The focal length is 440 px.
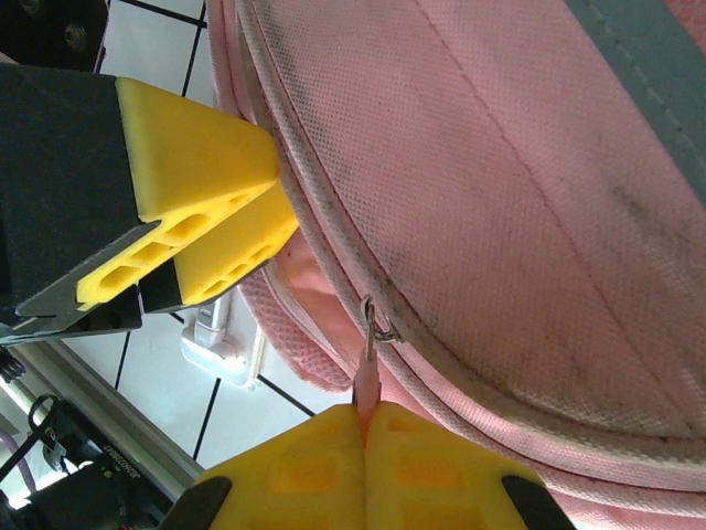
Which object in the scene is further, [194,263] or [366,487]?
[194,263]

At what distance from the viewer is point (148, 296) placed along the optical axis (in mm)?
166

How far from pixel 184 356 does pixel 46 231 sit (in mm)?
233

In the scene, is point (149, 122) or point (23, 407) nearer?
point (149, 122)

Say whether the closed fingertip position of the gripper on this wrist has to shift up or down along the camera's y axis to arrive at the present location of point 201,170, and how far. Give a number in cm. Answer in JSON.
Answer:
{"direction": "up", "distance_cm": 5.8}

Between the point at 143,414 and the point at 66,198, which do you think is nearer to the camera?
the point at 66,198

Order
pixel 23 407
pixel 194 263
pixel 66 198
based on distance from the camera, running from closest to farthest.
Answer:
1. pixel 66 198
2. pixel 194 263
3. pixel 23 407

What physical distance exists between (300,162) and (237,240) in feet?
0.180

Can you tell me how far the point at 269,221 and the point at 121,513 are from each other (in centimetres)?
33.9

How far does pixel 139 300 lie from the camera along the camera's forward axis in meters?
0.169

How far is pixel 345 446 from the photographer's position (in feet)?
0.236

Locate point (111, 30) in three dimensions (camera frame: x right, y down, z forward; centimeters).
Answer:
(-18.4, -18.3, 33.0)

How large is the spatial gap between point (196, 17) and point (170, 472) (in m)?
0.345

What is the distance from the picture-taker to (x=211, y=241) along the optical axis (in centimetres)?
16.0

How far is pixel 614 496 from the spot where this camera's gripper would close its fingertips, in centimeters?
6.3

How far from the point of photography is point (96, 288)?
0.107 m

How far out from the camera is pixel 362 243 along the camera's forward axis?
0.111 m

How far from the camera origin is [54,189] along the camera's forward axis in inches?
3.69

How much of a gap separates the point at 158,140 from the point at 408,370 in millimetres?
83

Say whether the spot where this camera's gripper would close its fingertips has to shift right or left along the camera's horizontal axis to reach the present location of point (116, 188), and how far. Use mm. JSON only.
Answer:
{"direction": "left", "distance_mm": 54}

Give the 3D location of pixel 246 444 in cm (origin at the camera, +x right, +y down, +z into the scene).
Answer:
(-7.5, 12.4, 30.8)

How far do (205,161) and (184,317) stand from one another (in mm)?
242

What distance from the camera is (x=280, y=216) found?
156 millimetres

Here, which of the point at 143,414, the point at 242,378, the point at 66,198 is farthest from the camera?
the point at 143,414

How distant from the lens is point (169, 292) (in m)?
0.166

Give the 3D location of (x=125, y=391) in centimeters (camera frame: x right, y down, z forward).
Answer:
(-19.4, 10.4, 36.9)

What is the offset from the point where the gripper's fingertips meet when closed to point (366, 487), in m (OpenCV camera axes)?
(0.000, -0.003, -0.031)
